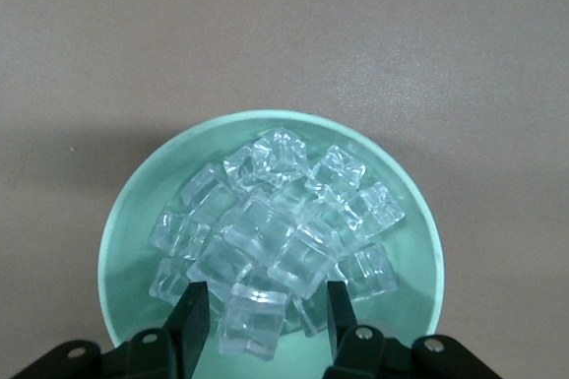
will need to grip the ice at 251,325, how wide is it
Answer in a sentence.
=> In reality, the ice at 251,325 is 2.6 cm wide.
How far is the ice at 251,325 from where the picture was taken? Answer in a sentence.
=> The distance from the camera to the ice at 251,325 is 15.8 cm.
What's the depth to the bowl? Answer in a sentence.
=> The distance between the camera and the bowl comes out to 15.3 cm.
Q: distance between the ice at 251,325 and the bowl at 406,313? Answer in a sentence.
=> As the crow flies, the ice at 251,325 to the bowl at 406,313 is 6.3 cm.
